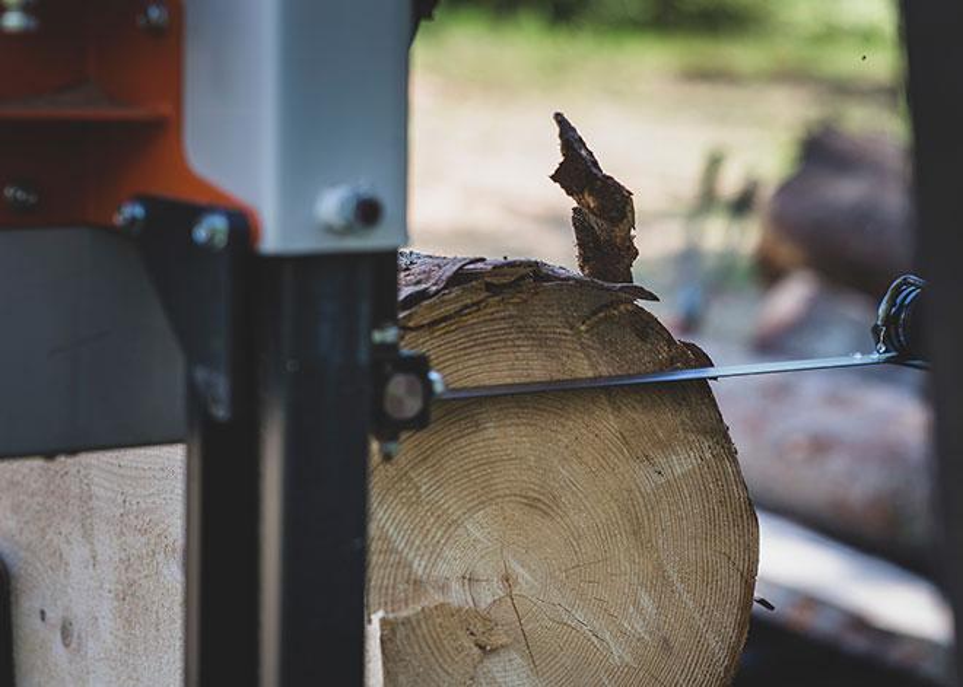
How far is the hex bolt located at (349, 209) from where the picture was taken? I need it in meters.
Answer: 1.55 m
How far into the scene is the wood splinter located at (596, 210), counting from the camera? I need it in meters.
Answer: 2.12 m
What's the depth to the metal clamp located at (400, 390)? I need it in meters.
Answer: 1.63 m
Estimate the distance from the camera to the point at (253, 425). I need it in meters.
Answer: 1.60 m
What's the distance from my viewpoint to the point at (295, 264)? I need it in meters.
Answer: 1.55 m
